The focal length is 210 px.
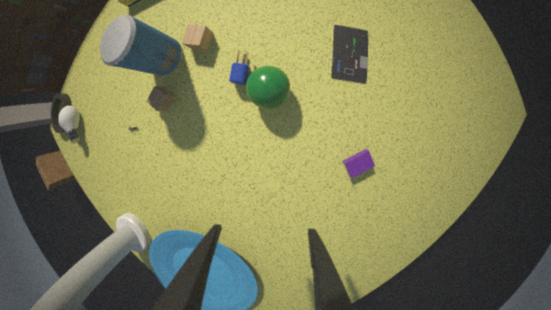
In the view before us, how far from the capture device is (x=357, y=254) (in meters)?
0.327

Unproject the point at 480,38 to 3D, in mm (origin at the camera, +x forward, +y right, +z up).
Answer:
(221, 407, 235)

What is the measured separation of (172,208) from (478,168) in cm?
60.0

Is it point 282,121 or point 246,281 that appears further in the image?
point 246,281

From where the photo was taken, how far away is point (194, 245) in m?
0.343

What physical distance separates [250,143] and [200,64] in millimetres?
146

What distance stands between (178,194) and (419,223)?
1.434ft

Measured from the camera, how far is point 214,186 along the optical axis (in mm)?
322

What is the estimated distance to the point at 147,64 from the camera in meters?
0.224

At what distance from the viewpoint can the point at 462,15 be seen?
218 millimetres

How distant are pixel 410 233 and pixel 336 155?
0.215 m

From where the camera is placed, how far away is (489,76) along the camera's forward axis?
0.771 feet

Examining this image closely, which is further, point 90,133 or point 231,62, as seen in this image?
point 90,133

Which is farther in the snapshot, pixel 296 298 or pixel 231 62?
pixel 296 298

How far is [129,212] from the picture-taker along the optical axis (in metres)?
0.355

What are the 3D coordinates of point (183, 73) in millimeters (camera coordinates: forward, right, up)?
(291, -146, 129)

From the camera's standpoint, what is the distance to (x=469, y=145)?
268 mm
